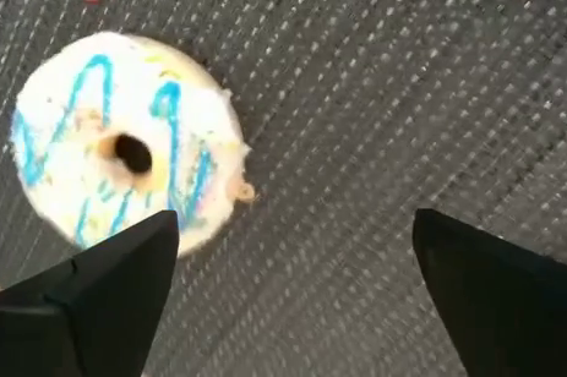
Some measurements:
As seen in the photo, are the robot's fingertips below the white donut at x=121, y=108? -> Yes
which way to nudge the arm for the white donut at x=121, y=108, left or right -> Left
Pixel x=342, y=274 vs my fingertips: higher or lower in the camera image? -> Lower
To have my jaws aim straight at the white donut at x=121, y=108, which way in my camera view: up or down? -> Up
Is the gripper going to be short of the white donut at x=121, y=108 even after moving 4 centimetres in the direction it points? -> No
